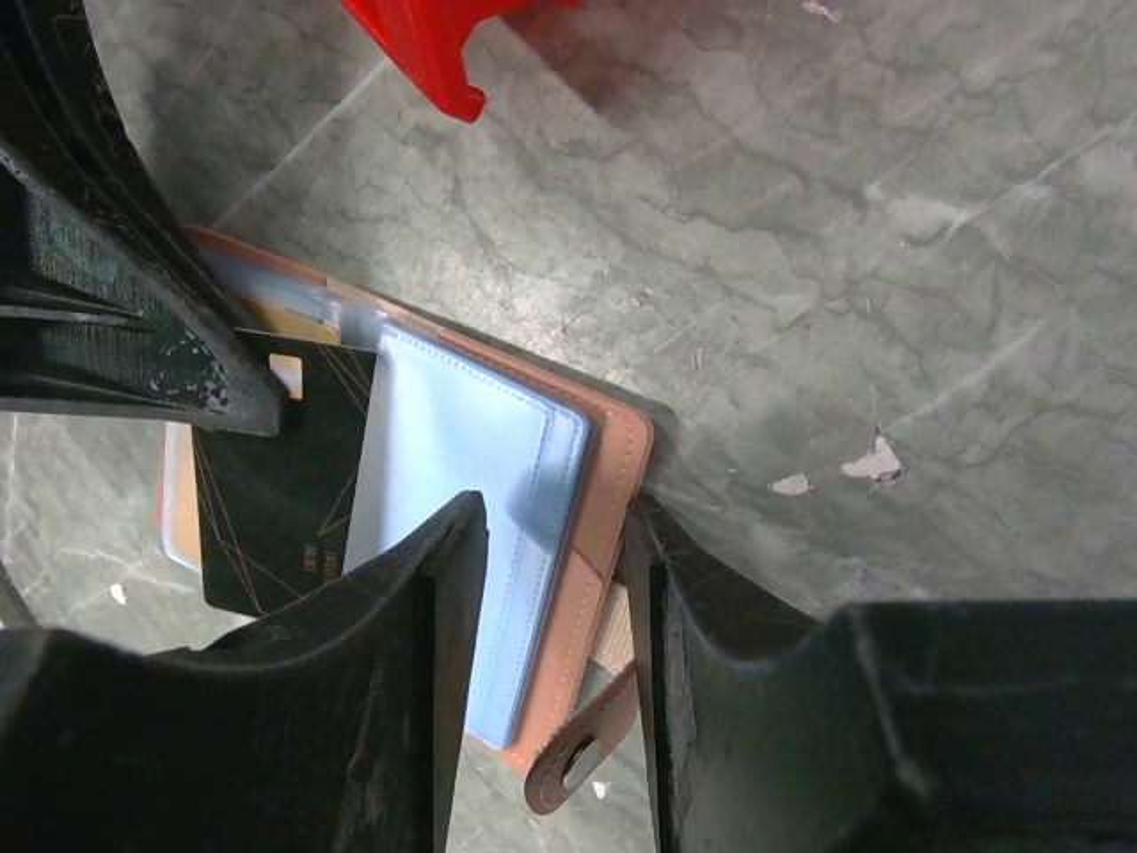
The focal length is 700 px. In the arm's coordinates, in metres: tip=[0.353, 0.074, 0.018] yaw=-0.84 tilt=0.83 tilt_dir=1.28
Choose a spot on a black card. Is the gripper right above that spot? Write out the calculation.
Black card: pixel (274, 496)
Spot straight below the gripper: (572, 497)
Gap right in the picture ≈ -0.086 m
Gap up in the picture ≈ -0.010 m
Picture right, in the arm's axes = (cos(yaw), sin(yaw)) = (cos(-0.84), sin(-0.84)) = (0.667, -0.745)
Picture up, in the arm's axes = (-sin(yaw), cos(yaw)) = (0.745, 0.667)
Move = gap right × picture right + gap up × picture up = -0.086 × (0.667, -0.745) + (-0.010) × (0.745, 0.667) = (-0.065, 0.057) m
Target = tip + move = (0.353, 0.074) + (-0.065, 0.057) = (0.288, 0.131) m
Length of the move = √((-0.065)² + 0.057²) = 0.086 m
Lined up (within 0.02 m)? 0.086 ≥ 0.02, so no
